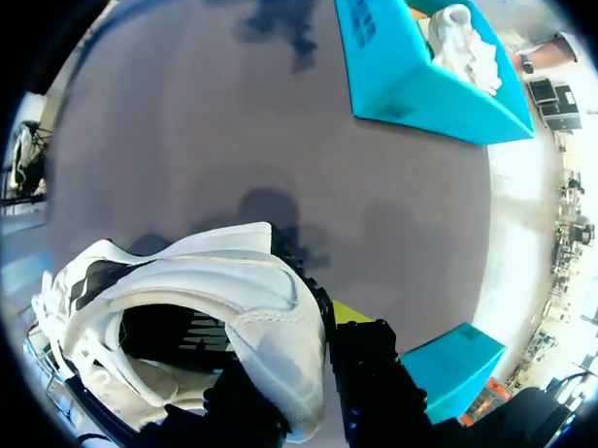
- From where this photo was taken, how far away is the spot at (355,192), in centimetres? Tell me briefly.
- Looking through the camera, the spot at (355,192) is about 24.5 centimetres away.
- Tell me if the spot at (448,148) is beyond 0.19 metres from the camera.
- yes
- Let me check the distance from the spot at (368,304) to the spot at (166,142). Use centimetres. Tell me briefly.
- The spot at (166,142) lies at a distance from the spot at (368,304) of about 35.4 centimetres.
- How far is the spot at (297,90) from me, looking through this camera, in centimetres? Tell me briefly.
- The estimated depth of the spot at (297,90) from the camera is 21.7 centimetres.
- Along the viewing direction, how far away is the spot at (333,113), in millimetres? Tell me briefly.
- In camera coordinates, the spot at (333,113) has a depth of 228 millimetres.
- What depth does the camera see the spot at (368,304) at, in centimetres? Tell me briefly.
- From the lens, the spot at (368,304) is about 26.9 centimetres away.
